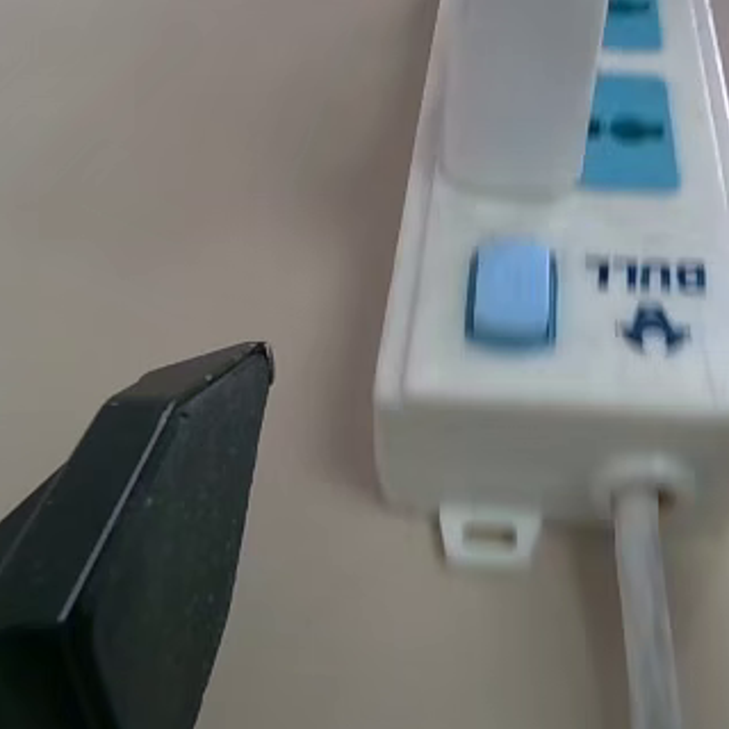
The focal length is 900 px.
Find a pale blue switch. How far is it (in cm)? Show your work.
Location: (513, 272)
Opposite edges: (468, 293), (554, 293)
Apparent span = 554 - 468 = 86 px
Physical span ≈ 1.3 cm
Distance = focal length × physical span / apparent span = 900 × 1.3 / 86 = 13.6 cm
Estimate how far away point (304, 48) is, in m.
0.238
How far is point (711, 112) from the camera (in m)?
0.171
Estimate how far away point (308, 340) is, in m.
0.175
